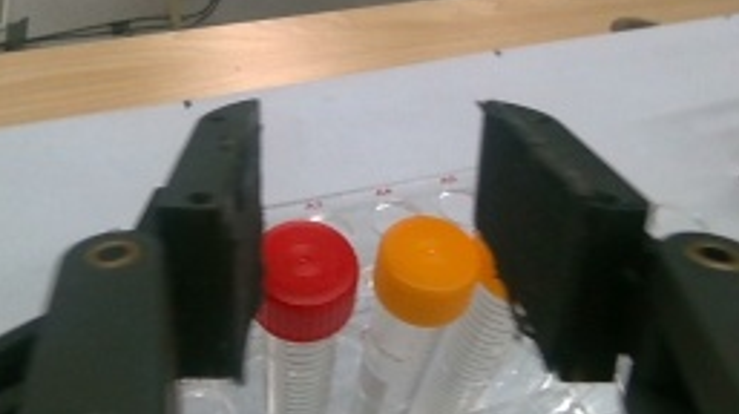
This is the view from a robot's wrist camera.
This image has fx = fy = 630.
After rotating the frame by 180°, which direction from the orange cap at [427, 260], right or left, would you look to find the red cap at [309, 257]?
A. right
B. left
A. right
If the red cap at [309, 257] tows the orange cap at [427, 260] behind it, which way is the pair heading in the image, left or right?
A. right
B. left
B. left
